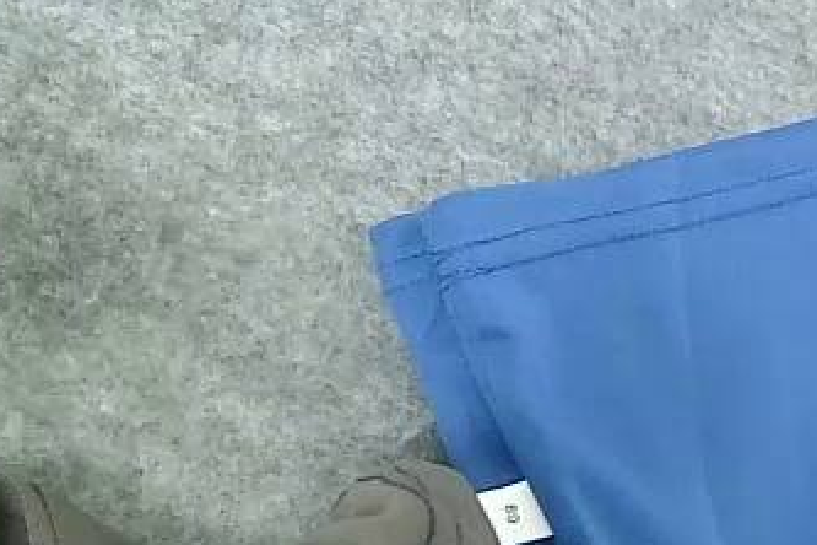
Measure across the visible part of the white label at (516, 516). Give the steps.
True span ~ 1.4 cm
Opposite edges: (503, 487), (528, 541)
Span in pixels = sqrt((528 - 503)**2 + (541 - 487)**2) = 60 px
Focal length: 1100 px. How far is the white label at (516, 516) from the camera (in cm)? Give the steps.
Depth = focal length * true span / span in pixels = 1100 * 1.4 / 60 = 25.7 cm
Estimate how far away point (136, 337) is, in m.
0.252
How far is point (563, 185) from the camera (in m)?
0.281
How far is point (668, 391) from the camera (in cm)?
26.7
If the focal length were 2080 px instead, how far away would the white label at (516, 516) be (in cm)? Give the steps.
Depth = focal length * true span / span in pixels = 2080 * 1.4 / 60 = 48.5 cm
